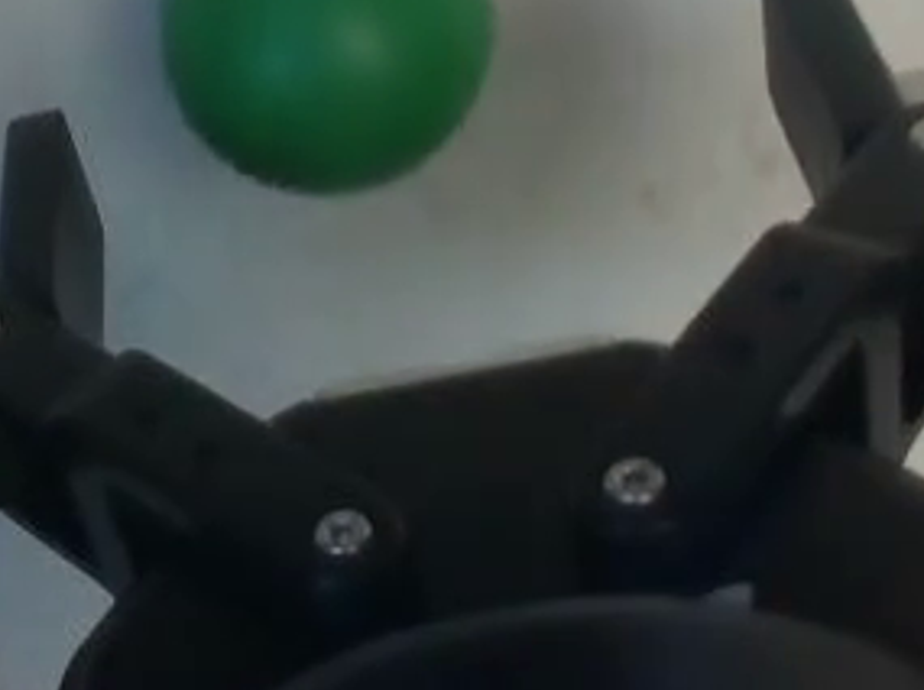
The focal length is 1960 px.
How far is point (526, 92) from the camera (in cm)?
29.1
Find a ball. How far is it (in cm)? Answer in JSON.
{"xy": [329, 17], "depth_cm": 23.8}
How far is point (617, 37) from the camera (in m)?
0.285
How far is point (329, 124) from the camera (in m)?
0.243
